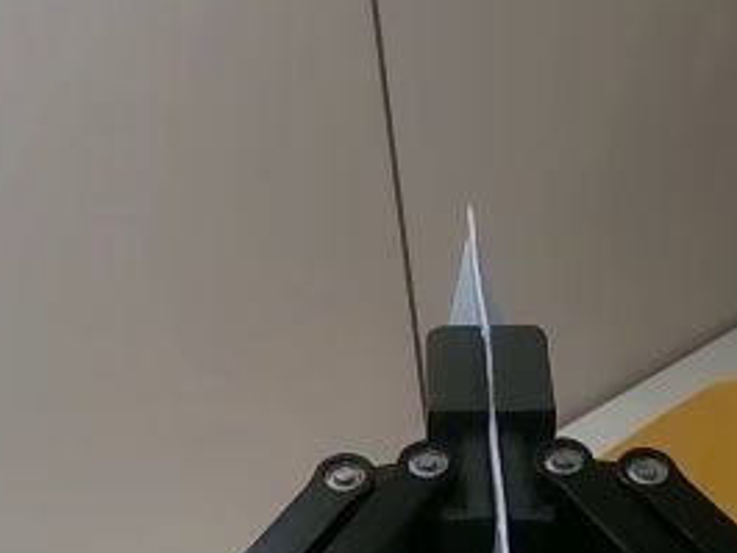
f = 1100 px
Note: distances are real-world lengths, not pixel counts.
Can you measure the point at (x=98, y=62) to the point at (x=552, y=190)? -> Somewhere around 356 millimeters.
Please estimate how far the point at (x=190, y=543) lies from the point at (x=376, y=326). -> roughly 170 millimeters
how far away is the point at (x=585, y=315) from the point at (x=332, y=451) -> That's roughly 245 millimeters.
